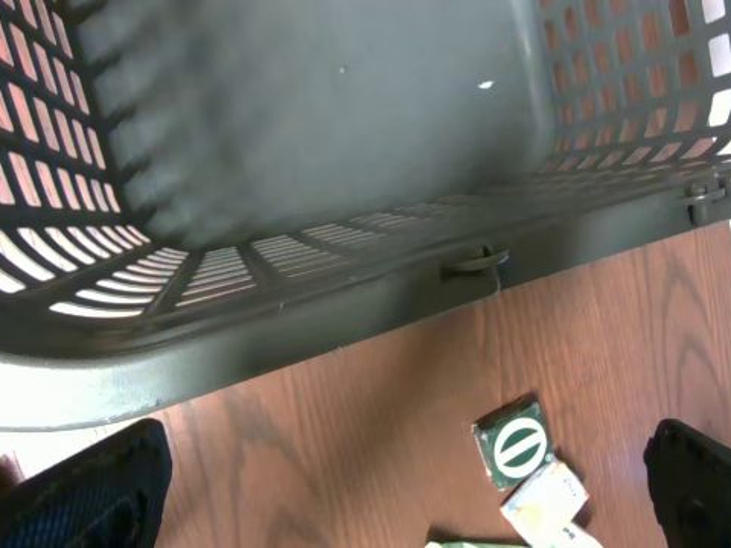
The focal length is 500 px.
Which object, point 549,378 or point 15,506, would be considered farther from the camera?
point 549,378

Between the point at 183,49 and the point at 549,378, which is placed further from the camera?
the point at 549,378

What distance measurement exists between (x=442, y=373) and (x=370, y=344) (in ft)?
0.254

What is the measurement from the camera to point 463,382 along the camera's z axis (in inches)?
18.48

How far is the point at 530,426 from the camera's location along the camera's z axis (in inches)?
17.95

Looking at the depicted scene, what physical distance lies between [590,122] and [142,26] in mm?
345

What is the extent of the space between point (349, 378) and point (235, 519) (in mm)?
147

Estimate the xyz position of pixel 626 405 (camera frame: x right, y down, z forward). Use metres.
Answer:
(0.291, 0.147, 0.527)

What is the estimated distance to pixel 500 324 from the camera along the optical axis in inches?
18.86

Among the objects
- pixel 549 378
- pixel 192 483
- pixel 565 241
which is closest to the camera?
pixel 565 241

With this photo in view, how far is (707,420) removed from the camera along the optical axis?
0.563 meters

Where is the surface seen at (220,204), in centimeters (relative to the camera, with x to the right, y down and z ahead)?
(-10.5, -5.0, 36.8)

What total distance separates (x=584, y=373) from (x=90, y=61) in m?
0.512

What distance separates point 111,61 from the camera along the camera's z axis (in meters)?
0.346

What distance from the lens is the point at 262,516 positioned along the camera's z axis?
0.420 meters

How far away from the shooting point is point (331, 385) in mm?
434

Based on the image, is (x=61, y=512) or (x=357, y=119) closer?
(x=61, y=512)

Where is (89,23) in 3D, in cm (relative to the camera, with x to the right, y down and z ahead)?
(-18.3, -16.6, 34.1)

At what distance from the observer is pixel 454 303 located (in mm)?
152

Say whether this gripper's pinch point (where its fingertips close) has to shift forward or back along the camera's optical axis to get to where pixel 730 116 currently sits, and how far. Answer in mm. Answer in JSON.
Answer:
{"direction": "forward", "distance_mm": 182}

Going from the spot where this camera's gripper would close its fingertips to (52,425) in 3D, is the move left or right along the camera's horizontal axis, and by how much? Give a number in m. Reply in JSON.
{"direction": "left", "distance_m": 0.081}

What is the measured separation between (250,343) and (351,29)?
32.8 cm

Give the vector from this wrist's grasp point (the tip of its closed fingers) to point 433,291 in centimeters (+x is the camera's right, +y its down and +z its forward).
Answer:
(1.4, -2.9, 5.5)

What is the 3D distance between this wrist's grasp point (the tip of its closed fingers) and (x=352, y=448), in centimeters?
36.7

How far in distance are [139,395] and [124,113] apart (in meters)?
0.283

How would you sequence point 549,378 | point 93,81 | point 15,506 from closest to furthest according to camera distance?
point 15,506
point 93,81
point 549,378

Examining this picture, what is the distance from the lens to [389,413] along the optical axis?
0.449 metres
